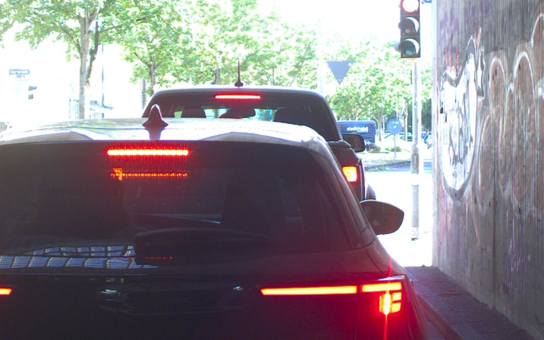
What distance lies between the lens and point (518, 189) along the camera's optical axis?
1142cm

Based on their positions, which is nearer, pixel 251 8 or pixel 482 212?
pixel 482 212

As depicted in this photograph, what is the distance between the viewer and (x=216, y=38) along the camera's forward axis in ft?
219

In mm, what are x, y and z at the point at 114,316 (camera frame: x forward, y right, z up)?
(4373, -444, -411)

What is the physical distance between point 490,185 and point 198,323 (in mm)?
8602

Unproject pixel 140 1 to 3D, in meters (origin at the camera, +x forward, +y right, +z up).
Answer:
(62.67, -5.32, 6.81)

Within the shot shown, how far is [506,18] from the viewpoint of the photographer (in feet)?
38.9

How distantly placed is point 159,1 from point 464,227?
4683 cm

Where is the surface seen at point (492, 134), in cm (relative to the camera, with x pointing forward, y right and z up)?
(1268, 182, 29)

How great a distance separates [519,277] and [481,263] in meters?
1.84

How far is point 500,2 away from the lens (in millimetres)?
12166

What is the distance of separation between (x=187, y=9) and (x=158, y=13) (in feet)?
6.92

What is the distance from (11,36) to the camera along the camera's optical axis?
5703 cm

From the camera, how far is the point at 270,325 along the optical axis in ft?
14.5

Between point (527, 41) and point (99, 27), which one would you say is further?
point (99, 27)

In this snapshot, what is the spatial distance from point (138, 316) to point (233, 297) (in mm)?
269

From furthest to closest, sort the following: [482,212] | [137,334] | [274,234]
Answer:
[482,212]
[274,234]
[137,334]

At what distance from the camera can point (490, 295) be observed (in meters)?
12.6

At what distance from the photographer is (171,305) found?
14.0ft

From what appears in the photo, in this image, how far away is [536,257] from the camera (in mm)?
10698

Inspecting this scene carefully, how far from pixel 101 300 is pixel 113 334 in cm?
11

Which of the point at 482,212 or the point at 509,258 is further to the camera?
the point at 482,212

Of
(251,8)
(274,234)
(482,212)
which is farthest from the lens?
(251,8)
